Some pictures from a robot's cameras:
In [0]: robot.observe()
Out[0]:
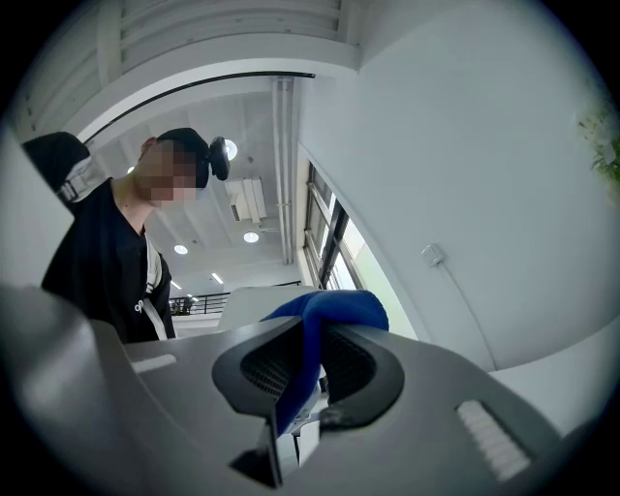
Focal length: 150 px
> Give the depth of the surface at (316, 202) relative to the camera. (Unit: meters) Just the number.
2.96
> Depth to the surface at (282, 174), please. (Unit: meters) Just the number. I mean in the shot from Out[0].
3.43
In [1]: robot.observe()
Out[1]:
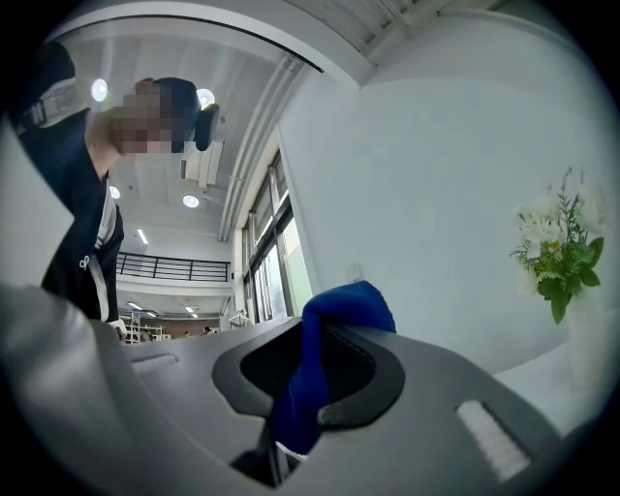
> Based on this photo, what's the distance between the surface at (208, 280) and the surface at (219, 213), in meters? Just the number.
2.47
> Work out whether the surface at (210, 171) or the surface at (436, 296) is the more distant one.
surface at (210, 171)
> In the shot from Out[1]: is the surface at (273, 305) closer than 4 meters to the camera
Yep.
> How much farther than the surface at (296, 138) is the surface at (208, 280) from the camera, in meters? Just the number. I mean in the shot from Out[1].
2.92
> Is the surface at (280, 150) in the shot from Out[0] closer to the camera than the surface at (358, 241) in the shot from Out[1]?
Nope.
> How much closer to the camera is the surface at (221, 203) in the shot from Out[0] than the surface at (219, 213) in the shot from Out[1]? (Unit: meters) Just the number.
0.93
